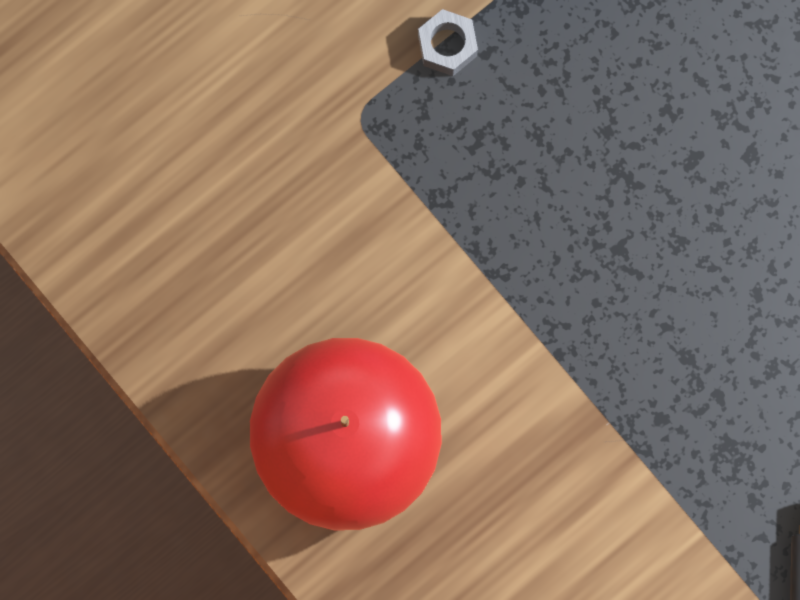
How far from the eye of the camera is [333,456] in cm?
91.6

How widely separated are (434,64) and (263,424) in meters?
0.150

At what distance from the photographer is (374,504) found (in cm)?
92.5

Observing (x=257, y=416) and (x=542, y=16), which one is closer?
(x=257, y=416)

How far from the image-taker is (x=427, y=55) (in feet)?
3.241

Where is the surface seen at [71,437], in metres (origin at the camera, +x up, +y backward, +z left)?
(-0.080, -1.629, 0.191)

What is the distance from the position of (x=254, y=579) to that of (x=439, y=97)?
0.671 meters

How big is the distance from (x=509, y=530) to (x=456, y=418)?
1.70 inches

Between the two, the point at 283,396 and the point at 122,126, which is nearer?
the point at 283,396

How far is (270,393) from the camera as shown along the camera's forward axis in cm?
93.1

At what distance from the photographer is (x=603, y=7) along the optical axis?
1.002 metres

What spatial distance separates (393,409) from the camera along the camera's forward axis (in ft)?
3.021

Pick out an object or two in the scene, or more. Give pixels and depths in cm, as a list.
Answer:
- nut (455, 25): 99.2 cm

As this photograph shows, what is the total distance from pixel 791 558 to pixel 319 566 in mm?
163

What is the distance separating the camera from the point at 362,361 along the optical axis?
927 millimetres

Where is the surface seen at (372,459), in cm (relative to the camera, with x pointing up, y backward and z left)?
(-5.2, -91.7, 0.9)

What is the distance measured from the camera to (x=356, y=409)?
91.7 centimetres
